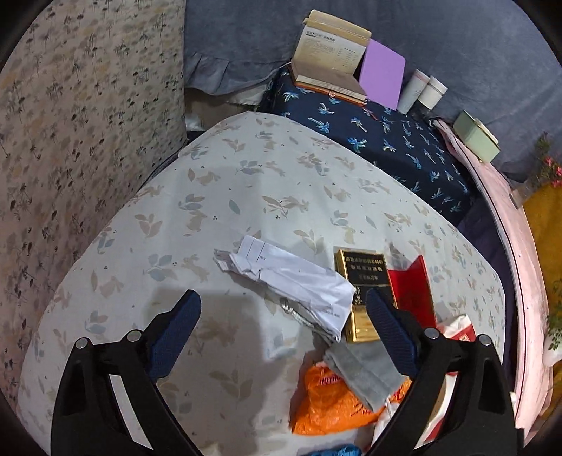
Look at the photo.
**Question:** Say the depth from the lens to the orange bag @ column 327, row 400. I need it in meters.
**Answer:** 0.120 meters

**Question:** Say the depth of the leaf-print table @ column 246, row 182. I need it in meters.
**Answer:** 0.238 meters

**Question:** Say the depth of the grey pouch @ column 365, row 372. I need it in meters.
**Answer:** 0.130 meters

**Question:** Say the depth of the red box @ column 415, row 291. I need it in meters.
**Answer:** 0.192 meters

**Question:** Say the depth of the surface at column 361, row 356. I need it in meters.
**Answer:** 0.144 meters

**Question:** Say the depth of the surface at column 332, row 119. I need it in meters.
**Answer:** 0.419 meters

